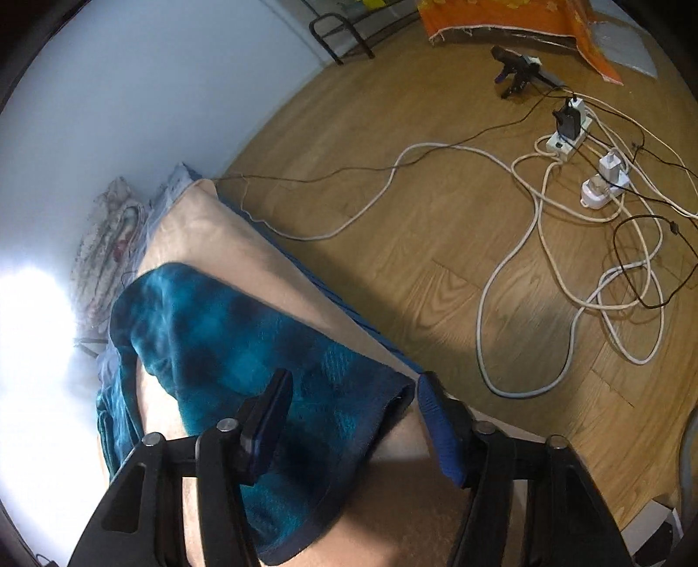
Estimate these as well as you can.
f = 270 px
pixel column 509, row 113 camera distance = 19.5 inches
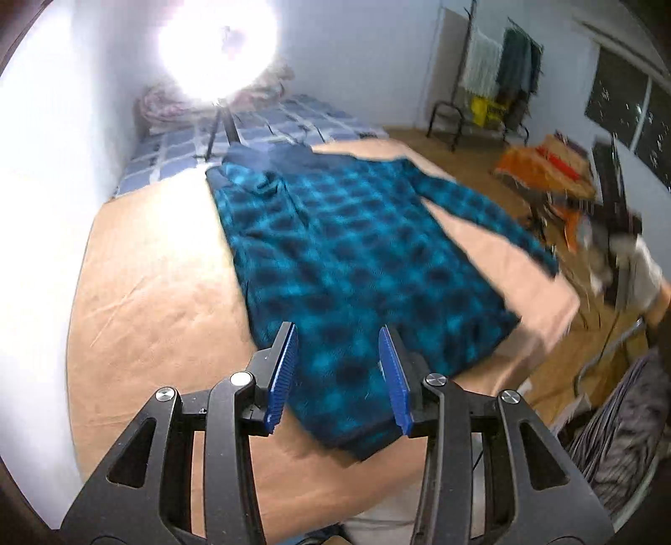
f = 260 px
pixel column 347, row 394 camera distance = 9.7 inches
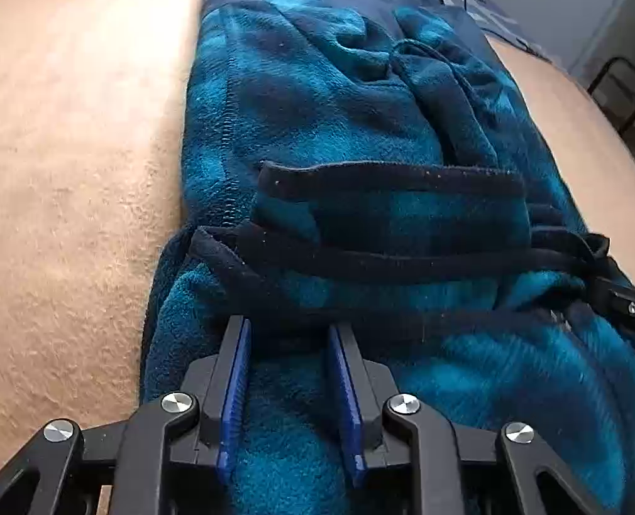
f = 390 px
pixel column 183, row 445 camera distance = 2.7 inches
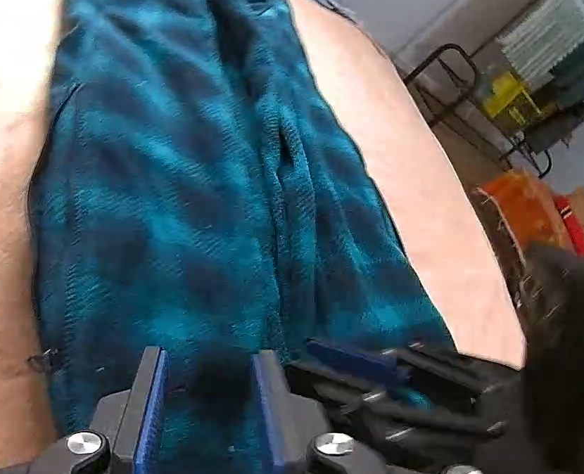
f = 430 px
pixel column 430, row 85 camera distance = 99.6 inches
